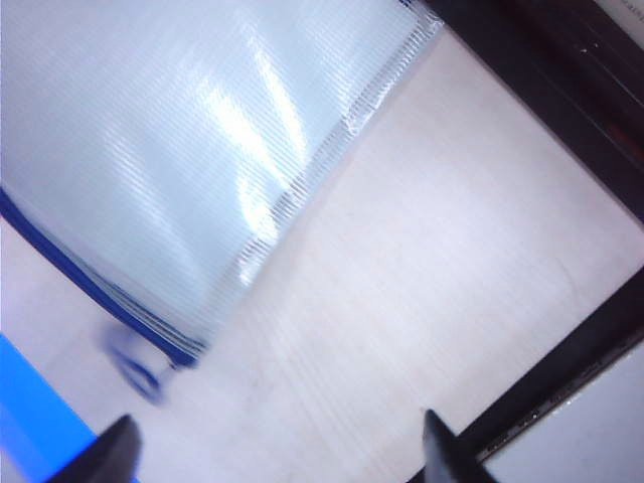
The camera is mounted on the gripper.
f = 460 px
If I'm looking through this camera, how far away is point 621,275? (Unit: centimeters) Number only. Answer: 25.2
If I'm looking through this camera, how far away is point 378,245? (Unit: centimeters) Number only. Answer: 26.6
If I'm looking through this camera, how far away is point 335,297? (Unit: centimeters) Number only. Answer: 26.9
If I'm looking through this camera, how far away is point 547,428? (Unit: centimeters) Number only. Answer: 23.1
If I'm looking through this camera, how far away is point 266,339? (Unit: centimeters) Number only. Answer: 27.3
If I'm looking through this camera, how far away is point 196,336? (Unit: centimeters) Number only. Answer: 27.8
